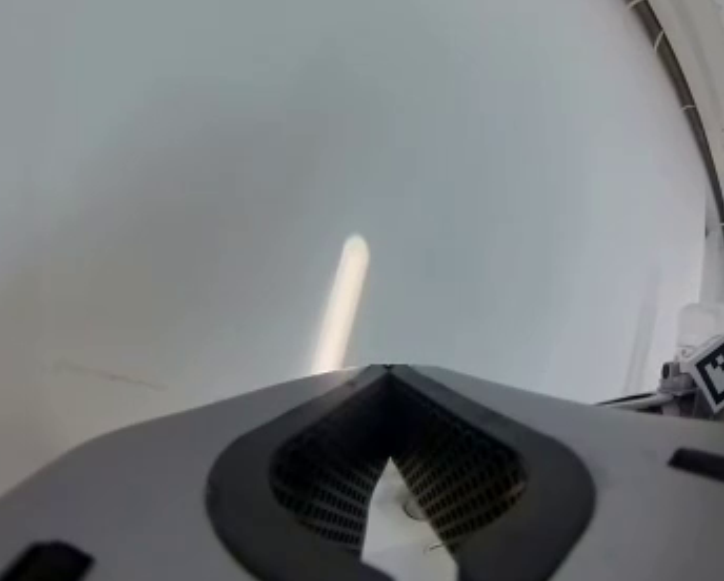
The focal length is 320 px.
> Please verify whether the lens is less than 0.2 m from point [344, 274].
no
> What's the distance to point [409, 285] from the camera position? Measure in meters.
~0.500 m
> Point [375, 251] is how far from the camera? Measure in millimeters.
~464 mm
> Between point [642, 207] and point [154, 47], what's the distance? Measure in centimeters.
~153.9 cm
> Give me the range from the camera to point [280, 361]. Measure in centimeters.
~43.0 cm
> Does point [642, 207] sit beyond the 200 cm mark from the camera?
no
